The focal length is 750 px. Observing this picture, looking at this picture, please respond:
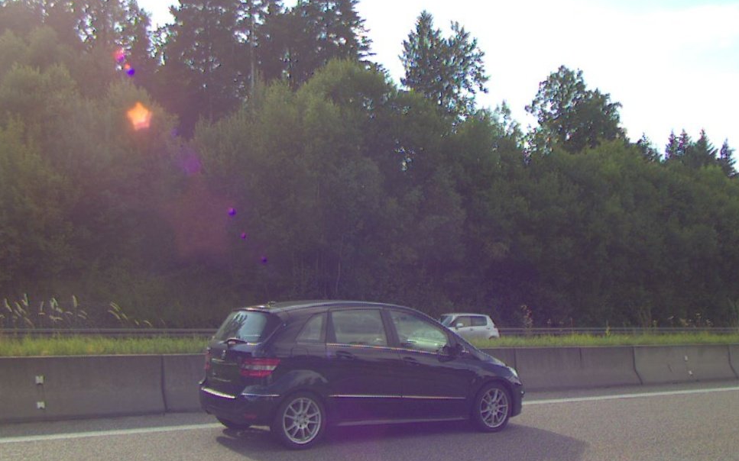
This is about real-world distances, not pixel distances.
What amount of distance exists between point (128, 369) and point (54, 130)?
110 feet

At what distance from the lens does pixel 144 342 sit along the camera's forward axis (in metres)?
7.05

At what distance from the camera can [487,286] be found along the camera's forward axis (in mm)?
46575

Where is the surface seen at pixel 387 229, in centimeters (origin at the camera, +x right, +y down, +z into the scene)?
(85, -3, 3835)

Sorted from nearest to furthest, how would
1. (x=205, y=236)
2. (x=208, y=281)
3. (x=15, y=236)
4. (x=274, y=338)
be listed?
(x=274, y=338) → (x=15, y=236) → (x=205, y=236) → (x=208, y=281)

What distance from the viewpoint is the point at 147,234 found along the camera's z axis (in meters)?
36.6

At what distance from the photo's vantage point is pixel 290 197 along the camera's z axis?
35981mm

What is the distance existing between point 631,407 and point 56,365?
8338mm

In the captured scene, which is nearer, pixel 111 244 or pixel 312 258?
pixel 111 244

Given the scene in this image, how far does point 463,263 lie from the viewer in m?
43.5

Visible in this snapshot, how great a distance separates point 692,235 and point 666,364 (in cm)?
4058

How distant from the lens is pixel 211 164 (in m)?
34.3

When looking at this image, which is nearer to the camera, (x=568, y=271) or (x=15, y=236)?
(x=15, y=236)

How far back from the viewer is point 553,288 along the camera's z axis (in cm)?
4623

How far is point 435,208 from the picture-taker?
40936 mm

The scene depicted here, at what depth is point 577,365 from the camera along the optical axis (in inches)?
609

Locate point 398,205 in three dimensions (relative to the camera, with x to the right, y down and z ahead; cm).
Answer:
(140, -118, 3872)

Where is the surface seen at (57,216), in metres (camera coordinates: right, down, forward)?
(-13.99, -0.66, 32.82)

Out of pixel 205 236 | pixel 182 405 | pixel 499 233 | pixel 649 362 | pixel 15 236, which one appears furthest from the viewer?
pixel 499 233

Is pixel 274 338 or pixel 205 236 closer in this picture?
pixel 274 338

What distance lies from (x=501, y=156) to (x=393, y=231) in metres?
10.7

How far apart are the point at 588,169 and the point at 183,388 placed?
44.4 metres

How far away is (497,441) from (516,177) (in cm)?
3886
